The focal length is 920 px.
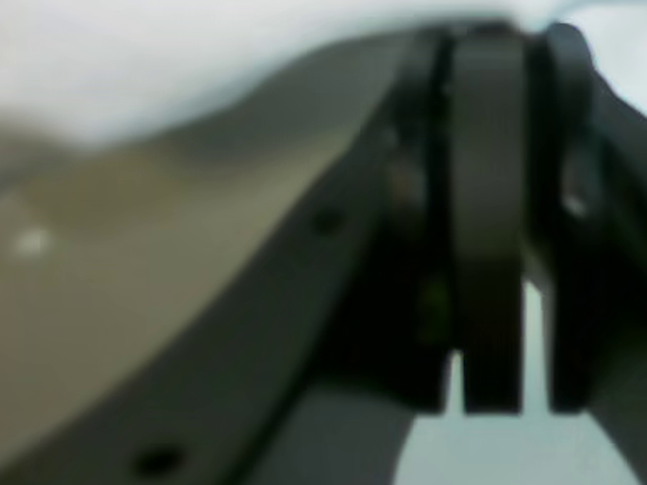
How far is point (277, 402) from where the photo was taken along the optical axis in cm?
6.8

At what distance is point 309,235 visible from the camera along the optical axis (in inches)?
3.40

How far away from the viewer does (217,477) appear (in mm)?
62

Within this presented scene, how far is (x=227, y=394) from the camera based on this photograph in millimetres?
70

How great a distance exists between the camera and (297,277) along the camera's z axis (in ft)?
0.267

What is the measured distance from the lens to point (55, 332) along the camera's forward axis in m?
0.180

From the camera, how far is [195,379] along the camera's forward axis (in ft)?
0.235

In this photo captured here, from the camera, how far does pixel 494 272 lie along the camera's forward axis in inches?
3.70
